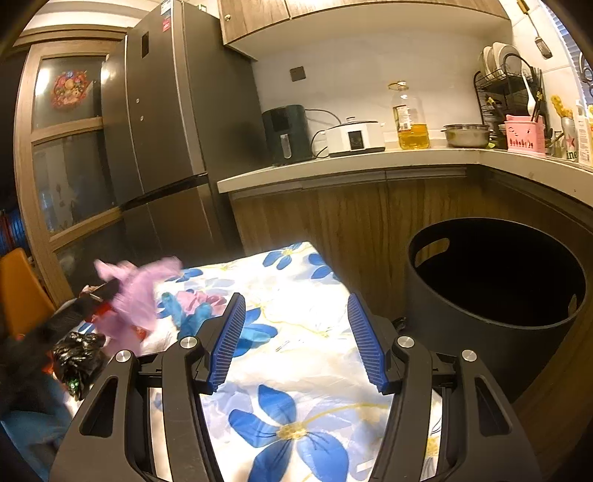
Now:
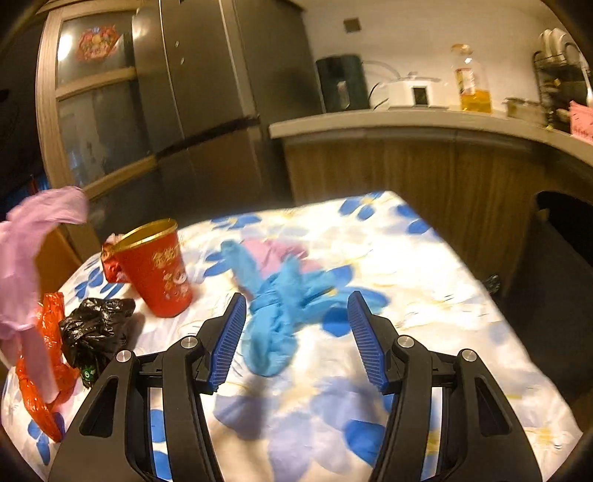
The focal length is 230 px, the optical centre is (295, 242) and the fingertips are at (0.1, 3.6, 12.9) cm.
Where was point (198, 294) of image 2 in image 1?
[151, 332]
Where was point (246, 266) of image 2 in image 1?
[176, 311]
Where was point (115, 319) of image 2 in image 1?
[92, 346]
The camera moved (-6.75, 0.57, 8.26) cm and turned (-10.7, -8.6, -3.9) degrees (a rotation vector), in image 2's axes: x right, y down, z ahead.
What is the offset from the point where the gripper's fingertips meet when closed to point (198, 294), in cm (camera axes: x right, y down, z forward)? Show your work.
In image 1: (151, 332)
Lens distortion: too large to triangulate
Depth ≈ 22.7 cm
Right of the camera ≈ -10.4 cm
Down from the camera ≈ 5.6 cm
From the fingertips = (right, down, depth) - fingertips = (-10.4, 5.6, 22.7) - (0.1, 3.6, 12.9) = (-10.5, 2.0, 9.8) cm
Between the fingers? no
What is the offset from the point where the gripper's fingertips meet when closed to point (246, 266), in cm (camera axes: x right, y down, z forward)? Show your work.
In image 1: (176, 311)
Lens distortion: too large to triangulate
Depth ≈ 19.1 cm
Right of the camera = (x - centre x) · depth / focal length = (246 - 295) · 19.1 / 230 = -4.1 cm
Down from the camera = (y - centre y) · depth / focal length = (266 - 242) · 19.1 / 230 = 2.0 cm
From the fingertips = (right, down, depth) - fingertips = (-4.1, 2.0, 19.1) - (0.1, 3.6, 12.9) = (-4.2, -1.6, 6.2) cm
Between the fingers? no
